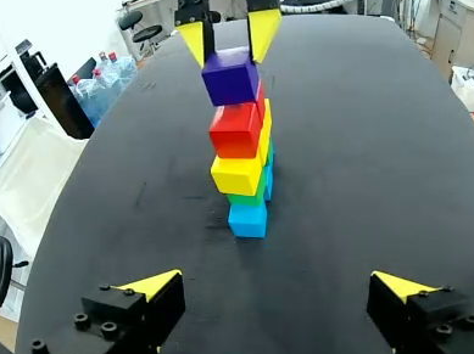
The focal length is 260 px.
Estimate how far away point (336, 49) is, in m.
0.483
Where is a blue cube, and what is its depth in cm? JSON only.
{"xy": [245, 218], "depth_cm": 23.0}
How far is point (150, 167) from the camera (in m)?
0.325
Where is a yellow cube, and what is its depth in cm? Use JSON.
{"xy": [237, 175], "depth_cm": 18.8}
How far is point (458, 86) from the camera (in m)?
1.415
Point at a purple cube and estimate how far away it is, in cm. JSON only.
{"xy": [229, 72], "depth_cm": 15.2}
